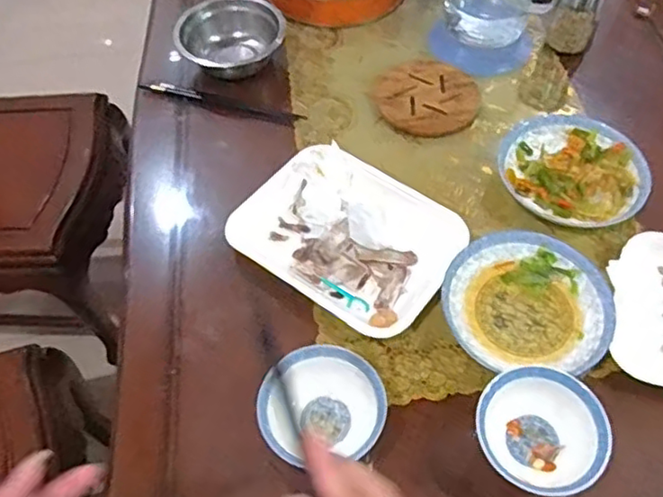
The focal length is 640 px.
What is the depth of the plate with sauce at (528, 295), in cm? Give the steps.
Opposite edges: (441, 305), (615, 305)
Physical size ≈ 18.8 cm
Apparent size = 615 - 441 = 174 px
Depth = focal length × physical size / apparent size = 640 × 18.8 / 174 = 69.1 cm
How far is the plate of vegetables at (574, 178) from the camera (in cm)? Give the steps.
Opposite edges: (497, 170), (650, 170)
Physical size ≈ 19.1 cm
Apparent size = 650 - 497 = 153 px
Depth = focal length × physical size / apparent size = 640 × 19.1 / 153 = 79.9 cm
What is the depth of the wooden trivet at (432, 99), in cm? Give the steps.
Opposite edges: (371, 97), (480, 97)
Physical size ≈ 15.3 cm
Apparent size = 480 - 371 = 109 px
Depth = focal length × physical size / apparent size = 640 × 15.3 / 109 = 89.8 cm
